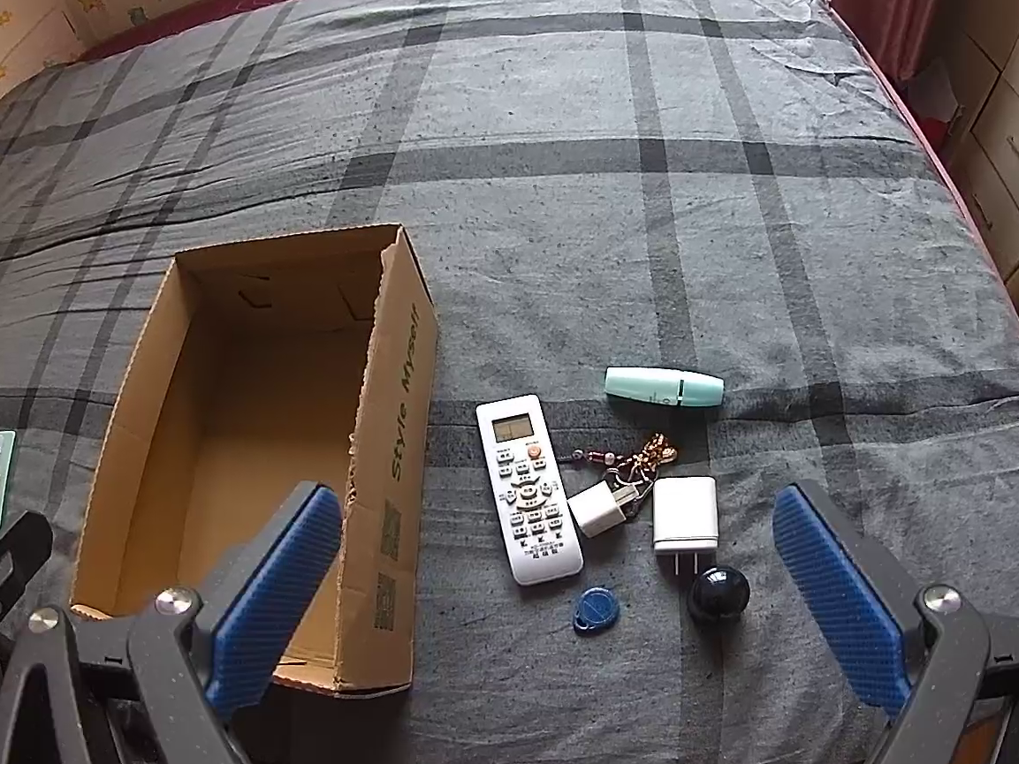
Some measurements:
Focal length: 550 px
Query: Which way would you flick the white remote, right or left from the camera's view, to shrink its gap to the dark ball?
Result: Right.
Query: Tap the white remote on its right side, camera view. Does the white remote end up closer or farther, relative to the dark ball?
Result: Farther.
